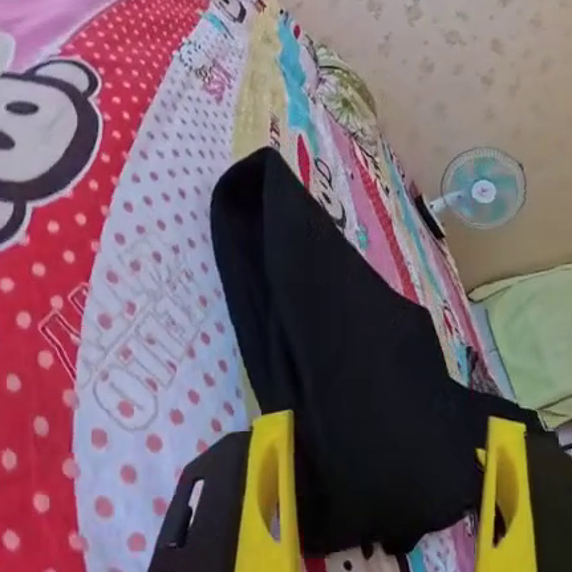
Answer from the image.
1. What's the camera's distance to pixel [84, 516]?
0.14 metres
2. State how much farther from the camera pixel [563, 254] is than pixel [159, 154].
1.83 metres
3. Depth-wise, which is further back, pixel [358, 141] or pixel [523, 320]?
Pixel [523, 320]
